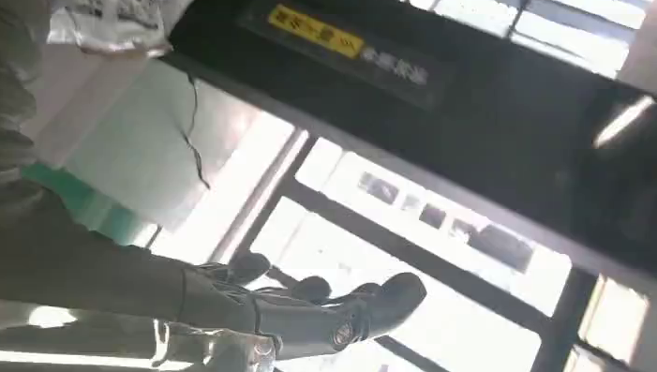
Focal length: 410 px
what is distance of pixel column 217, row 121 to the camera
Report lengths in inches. 25.7 in
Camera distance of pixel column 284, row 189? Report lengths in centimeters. 303.8 cm
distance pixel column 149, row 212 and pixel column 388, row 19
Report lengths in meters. 0.452 m
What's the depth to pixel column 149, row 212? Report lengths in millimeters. 609 mm
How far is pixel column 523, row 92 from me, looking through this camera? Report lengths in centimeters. 32.4 cm
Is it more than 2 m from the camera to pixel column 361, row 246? yes
